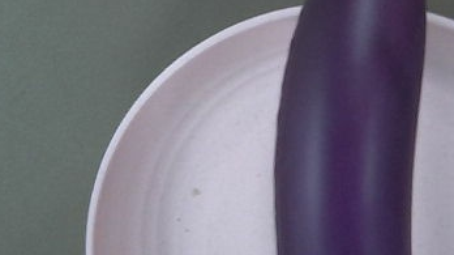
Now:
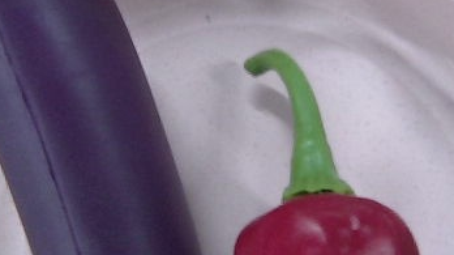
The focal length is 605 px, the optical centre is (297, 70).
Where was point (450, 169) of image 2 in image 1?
out of view
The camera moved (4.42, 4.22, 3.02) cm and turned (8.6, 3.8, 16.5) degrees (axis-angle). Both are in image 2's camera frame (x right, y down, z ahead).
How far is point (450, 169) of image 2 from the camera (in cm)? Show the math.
Same point in image 1: out of view, so can't triangulate
Depth by eye ≈ 19.0 cm
